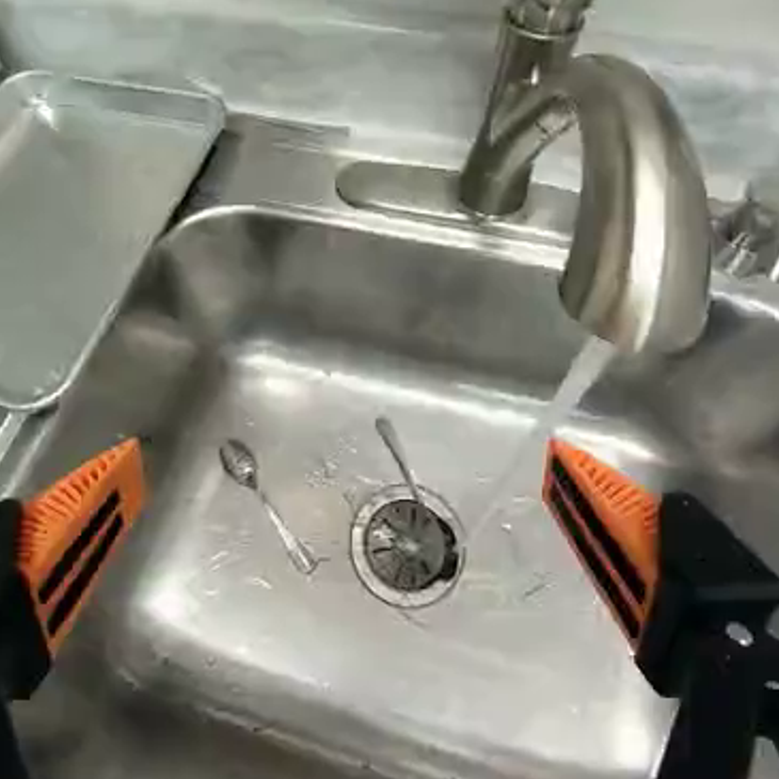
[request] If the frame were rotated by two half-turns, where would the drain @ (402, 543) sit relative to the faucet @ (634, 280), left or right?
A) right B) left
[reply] B) left
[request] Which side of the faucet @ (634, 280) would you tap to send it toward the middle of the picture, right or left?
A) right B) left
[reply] A) right
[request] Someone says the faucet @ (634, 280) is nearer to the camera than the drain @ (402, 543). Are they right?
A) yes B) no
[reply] A) yes
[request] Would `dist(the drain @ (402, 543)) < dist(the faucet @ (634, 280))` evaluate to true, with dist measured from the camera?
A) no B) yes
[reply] A) no
